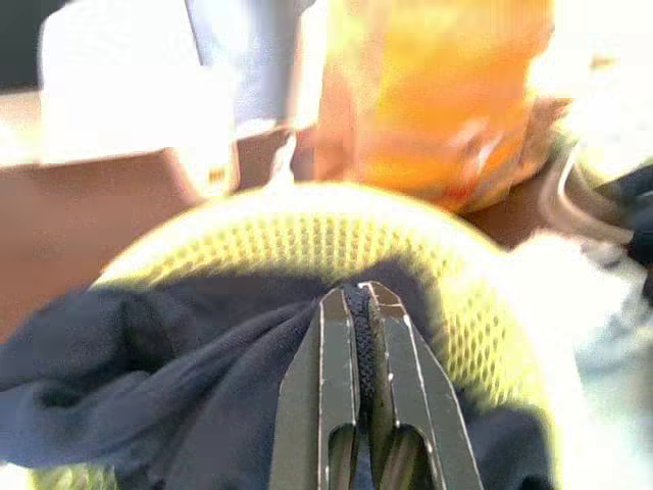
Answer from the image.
measured depth of the spot at (382, 203) - 33.4 cm.
larger camera distance the spot at (453, 443) or the spot at (439, 159) - The spot at (439, 159).
depth reading for the spot at (328, 331) - 8.2 cm.
the spot at (234, 279) distance from lens - 33.4 cm.
lens-to-spot at (337, 137) distance - 37.5 cm.
the spot at (344, 123) camera distance - 35.1 cm.
range the spot at (382, 203) to the spot at (328, 331) - 26.0 cm.
